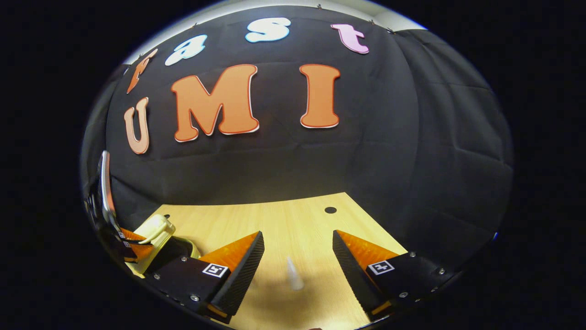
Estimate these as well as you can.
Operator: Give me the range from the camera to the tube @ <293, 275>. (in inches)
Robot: 11.7 in
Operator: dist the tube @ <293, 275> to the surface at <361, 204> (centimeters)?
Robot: 63.9 cm
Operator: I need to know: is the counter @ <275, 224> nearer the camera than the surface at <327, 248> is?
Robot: no
